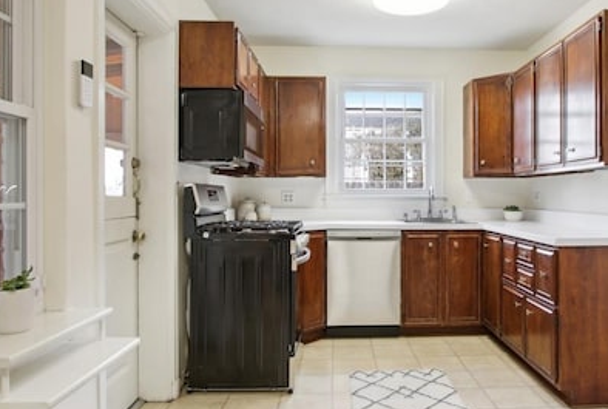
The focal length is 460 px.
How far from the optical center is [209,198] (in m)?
3.15

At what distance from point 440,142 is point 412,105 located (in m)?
0.48

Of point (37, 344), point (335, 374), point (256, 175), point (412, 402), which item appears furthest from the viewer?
point (256, 175)

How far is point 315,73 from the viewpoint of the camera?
4.54 m

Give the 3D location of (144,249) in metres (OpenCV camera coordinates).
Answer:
(-0.90, 0.25, 2.78)

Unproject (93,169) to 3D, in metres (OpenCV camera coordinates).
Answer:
(-0.80, -0.14, 1.88)

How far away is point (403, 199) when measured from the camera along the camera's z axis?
4.51 metres

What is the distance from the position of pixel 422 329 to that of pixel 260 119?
2.21 meters

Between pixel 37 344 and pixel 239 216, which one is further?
pixel 239 216

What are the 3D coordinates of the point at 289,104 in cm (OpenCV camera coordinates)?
(-12, -93, 427)

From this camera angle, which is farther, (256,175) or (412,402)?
(256,175)

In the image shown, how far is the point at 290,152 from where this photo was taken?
4.29m

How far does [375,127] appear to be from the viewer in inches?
181

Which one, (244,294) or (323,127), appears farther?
(323,127)

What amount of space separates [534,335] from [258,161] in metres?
2.30

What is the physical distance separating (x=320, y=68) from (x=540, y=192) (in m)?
2.43

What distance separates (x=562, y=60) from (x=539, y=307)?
1659mm

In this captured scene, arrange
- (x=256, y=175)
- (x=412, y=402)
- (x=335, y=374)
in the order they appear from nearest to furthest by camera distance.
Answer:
(x=412, y=402) → (x=335, y=374) → (x=256, y=175)

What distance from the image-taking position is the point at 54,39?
5.54ft

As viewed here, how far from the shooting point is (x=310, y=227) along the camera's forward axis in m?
3.90

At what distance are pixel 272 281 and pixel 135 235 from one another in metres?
0.82

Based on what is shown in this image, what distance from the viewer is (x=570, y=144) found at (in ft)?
9.43

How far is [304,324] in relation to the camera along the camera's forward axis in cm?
377
